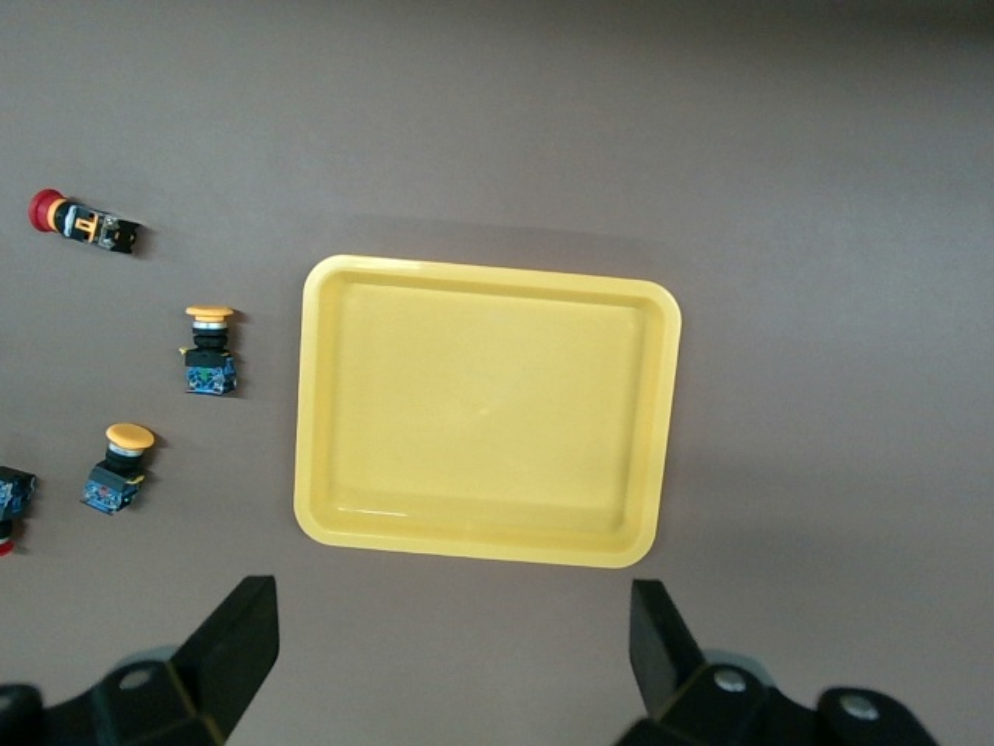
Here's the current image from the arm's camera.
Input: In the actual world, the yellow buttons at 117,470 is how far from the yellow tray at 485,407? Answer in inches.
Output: 13.5 in.
